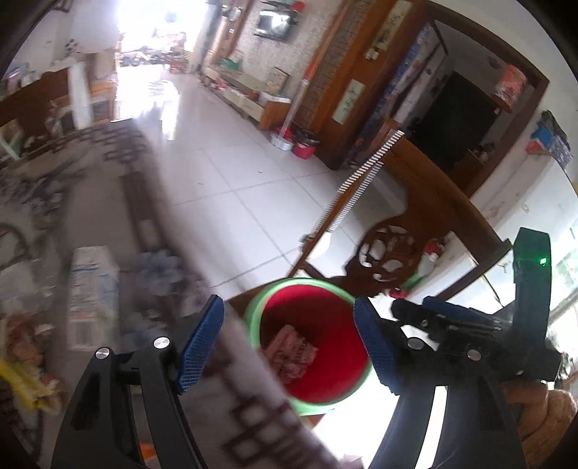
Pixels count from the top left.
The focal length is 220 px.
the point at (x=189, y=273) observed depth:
0.26m.
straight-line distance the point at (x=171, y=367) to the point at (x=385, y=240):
0.53m.
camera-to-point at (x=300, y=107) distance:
2.08m.
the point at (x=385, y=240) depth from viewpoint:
0.51m.
